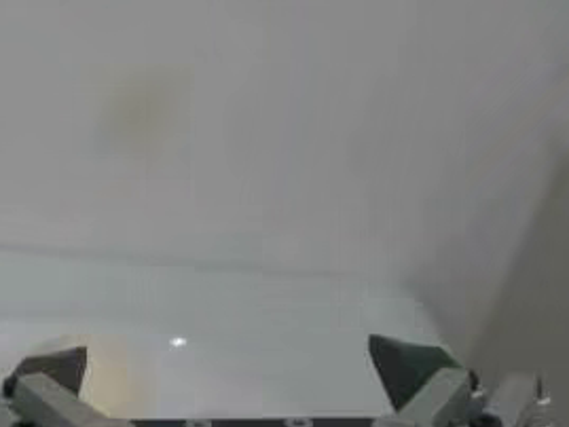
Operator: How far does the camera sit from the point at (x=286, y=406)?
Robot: roughly 50.4 cm
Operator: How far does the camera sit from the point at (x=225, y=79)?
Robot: roughly 58.1 cm
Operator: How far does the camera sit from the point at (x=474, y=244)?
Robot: roughly 66.2 cm
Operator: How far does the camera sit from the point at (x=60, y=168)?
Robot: roughly 59.4 cm
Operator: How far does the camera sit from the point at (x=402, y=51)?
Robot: roughly 58.9 cm
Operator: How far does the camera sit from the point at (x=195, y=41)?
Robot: roughly 56.6 cm
